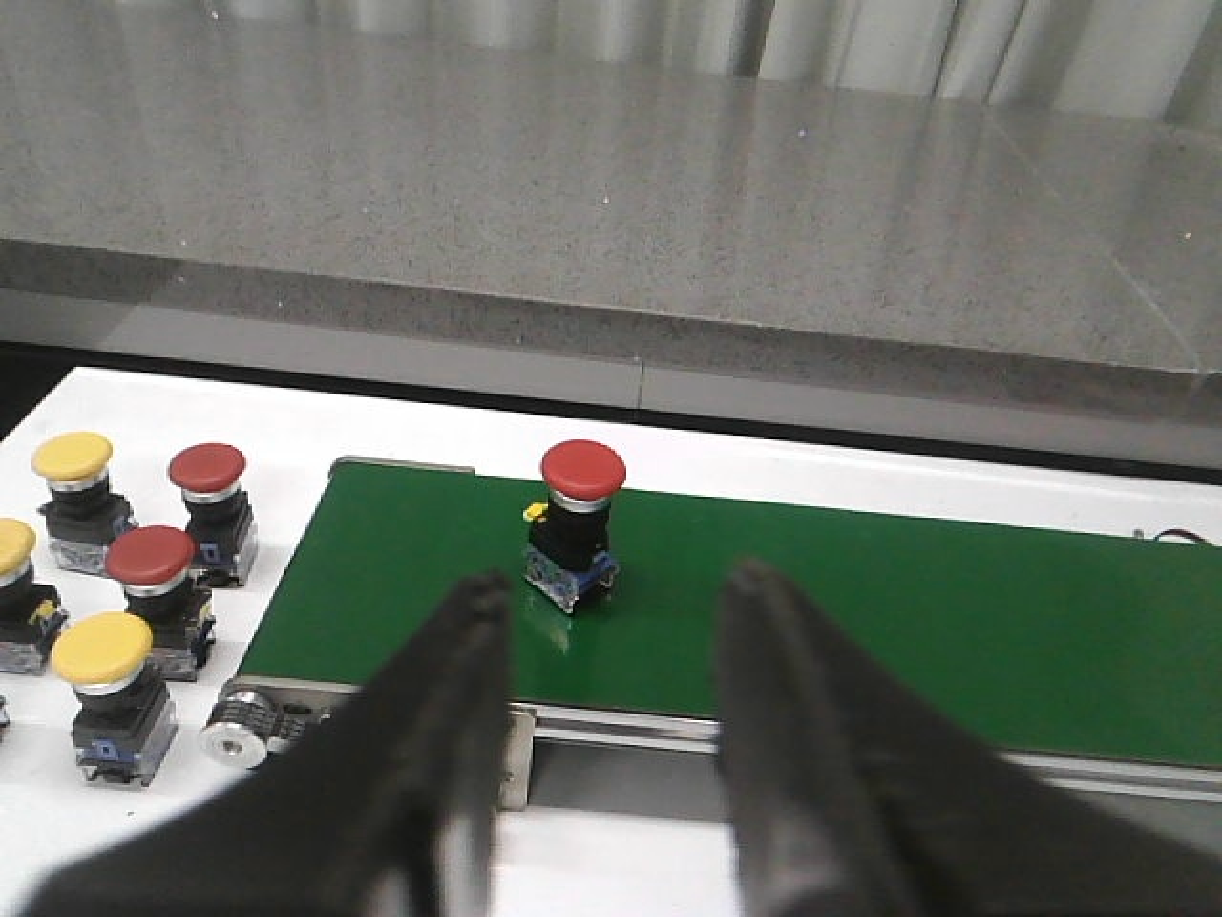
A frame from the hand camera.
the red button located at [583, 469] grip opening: 4 centimetres
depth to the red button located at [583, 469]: 40 centimetres
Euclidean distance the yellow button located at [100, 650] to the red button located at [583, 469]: 21 centimetres
